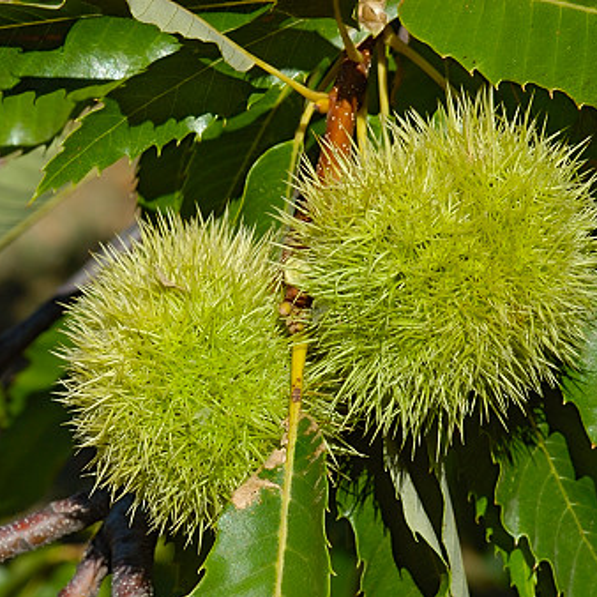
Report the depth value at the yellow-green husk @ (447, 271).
Its depth is about 335 mm.
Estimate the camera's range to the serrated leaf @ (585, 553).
376 mm or so.
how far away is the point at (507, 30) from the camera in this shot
Approximately 342 mm.
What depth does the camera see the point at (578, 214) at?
343 mm.
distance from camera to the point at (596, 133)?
The depth is 366 mm.
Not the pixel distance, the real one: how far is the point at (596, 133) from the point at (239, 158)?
Around 83 mm.
